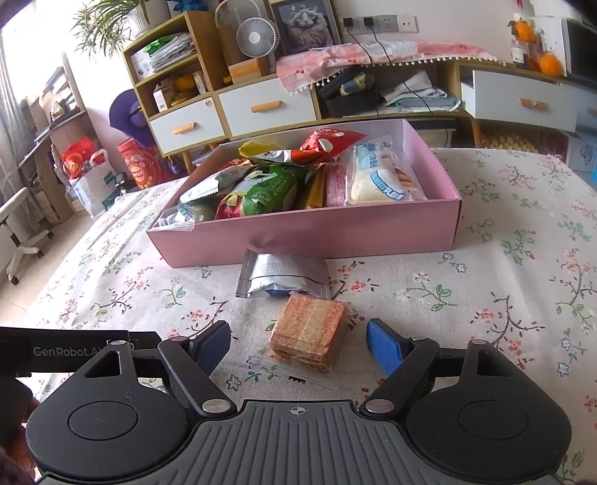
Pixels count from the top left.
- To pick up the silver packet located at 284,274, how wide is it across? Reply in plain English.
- Approximately 30 millimeters.
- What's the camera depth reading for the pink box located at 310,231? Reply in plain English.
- 195 millimeters.
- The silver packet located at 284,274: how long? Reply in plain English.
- Looks like 64 millimeters.
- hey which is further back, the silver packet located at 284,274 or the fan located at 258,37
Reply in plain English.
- The fan, by depth.
